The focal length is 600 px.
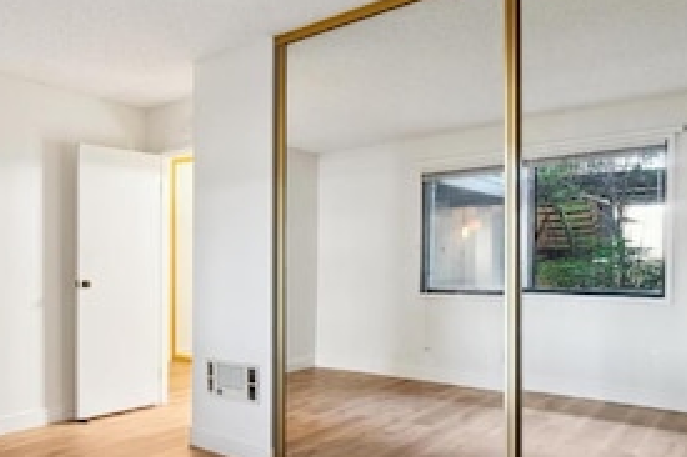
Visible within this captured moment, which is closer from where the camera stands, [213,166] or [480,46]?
[480,46]

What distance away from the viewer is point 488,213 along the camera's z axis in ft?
10.0

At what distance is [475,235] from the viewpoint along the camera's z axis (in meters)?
3.14

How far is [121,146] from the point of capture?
14.6ft

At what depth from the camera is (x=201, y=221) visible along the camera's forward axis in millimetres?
3677

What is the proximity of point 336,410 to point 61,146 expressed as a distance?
2.60 meters

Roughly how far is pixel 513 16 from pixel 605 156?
734 millimetres

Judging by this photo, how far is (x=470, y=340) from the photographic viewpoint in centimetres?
322

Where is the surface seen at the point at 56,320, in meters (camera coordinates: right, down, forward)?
(-2.04, 0.66, 3.84)

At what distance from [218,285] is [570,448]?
1.93 meters

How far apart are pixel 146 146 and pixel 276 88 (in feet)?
5.54

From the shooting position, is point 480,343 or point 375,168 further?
point 375,168

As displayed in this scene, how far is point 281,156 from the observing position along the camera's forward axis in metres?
3.46

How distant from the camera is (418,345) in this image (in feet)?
11.5

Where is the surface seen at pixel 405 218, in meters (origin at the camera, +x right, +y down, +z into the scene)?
(0.28, -0.05, 3.54)

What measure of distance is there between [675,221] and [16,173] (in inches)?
140

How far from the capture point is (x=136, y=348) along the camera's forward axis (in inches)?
169

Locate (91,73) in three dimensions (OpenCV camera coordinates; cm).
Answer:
(-168, -104, 371)

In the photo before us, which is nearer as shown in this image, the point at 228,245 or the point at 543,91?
the point at 543,91

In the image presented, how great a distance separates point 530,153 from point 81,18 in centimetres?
221

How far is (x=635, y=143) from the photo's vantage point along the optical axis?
3.14 meters
